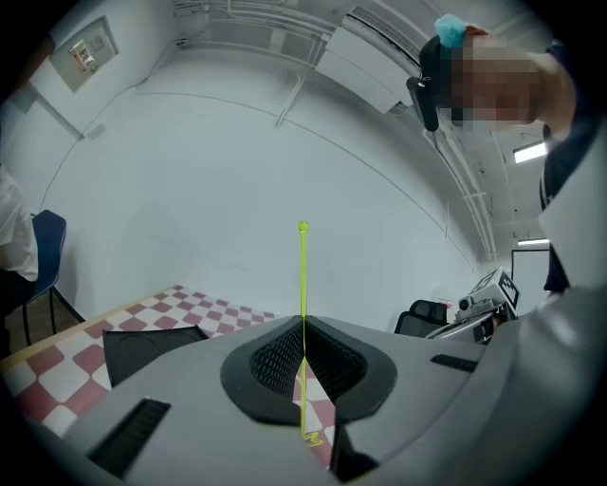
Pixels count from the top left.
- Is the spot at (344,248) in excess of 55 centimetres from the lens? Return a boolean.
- True
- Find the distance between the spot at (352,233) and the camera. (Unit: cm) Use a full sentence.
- Looking through the camera, the spot at (352,233) is about 103 centimetres away.
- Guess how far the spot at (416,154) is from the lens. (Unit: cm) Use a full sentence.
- The range from the camera to the spot at (416,154) is 149 centimetres.
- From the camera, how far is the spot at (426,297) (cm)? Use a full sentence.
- The estimated depth of the spot at (426,297) from the camera is 133 centimetres.
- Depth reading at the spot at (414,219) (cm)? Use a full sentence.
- The photo places the spot at (414,219) at a depth of 131 centimetres.
